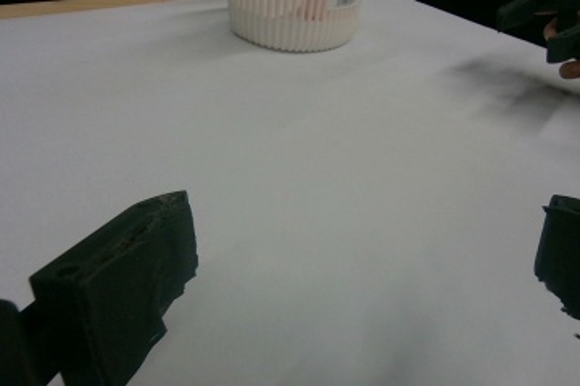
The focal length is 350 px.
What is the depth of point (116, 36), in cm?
32.3
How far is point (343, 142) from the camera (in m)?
0.256
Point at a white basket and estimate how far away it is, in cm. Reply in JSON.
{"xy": [300, 26], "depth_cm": 34.1}
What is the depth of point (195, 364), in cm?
13.2
